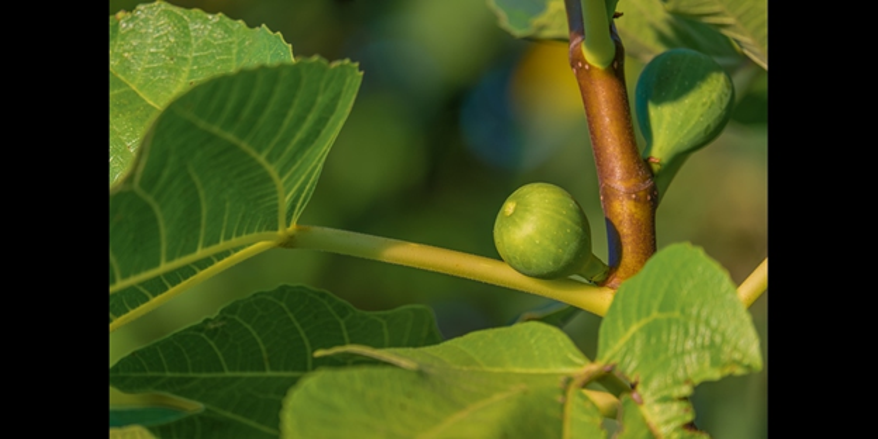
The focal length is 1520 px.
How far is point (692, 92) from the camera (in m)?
0.44
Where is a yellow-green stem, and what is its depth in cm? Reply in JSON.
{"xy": [449, 265], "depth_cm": 40.2}
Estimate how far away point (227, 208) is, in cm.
38.2
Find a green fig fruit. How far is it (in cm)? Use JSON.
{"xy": [546, 234], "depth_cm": 39.6}
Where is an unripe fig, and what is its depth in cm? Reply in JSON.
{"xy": [680, 109], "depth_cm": 43.8}
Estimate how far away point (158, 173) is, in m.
0.35
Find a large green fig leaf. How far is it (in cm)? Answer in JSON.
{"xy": [223, 176], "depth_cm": 37.0}
